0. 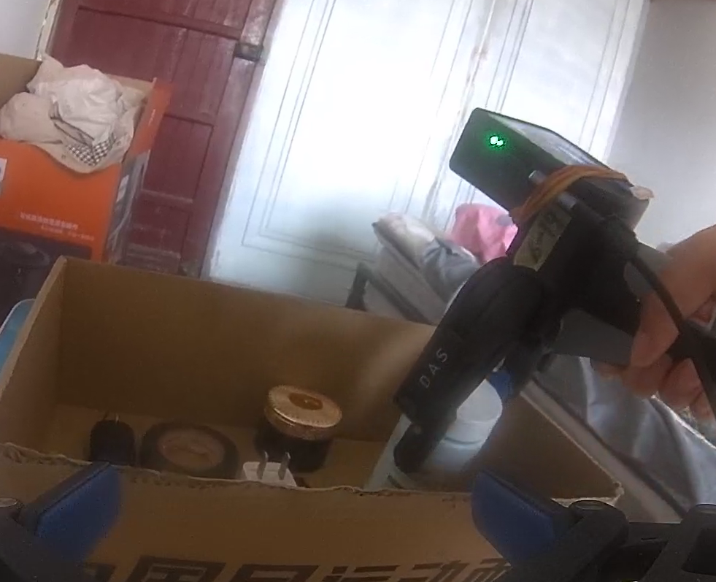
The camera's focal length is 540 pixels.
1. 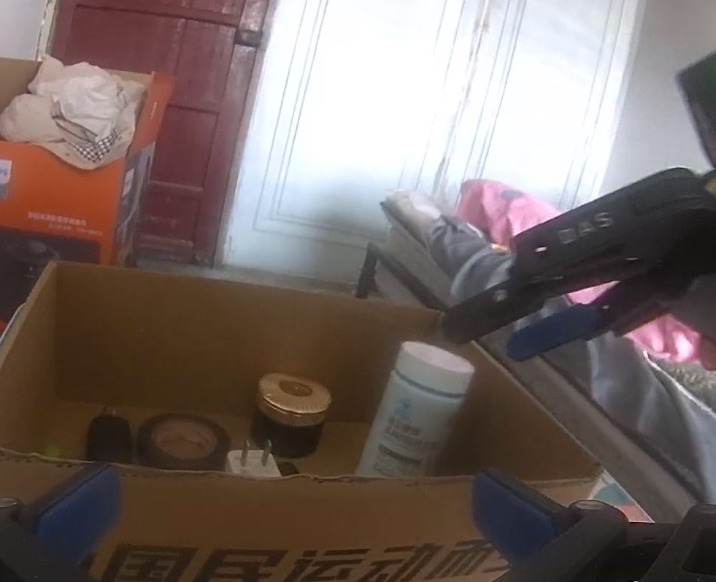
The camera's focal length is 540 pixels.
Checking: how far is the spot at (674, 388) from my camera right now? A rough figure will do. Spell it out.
two feet
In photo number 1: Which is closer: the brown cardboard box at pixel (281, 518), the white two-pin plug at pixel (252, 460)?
the brown cardboard box
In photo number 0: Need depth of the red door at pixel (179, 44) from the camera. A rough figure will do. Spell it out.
six feet
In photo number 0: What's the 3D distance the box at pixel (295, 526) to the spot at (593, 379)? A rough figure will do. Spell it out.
two feet
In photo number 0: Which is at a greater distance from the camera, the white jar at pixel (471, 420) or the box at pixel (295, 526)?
the white jar
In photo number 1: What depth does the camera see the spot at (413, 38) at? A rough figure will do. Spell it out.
six feet
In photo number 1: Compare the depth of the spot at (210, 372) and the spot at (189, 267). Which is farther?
the spot at (189, 267)
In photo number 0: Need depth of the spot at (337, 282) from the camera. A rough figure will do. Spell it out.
seven feet
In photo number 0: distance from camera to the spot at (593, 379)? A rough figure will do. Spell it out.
two feet
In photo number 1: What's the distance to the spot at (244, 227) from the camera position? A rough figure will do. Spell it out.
seven feet
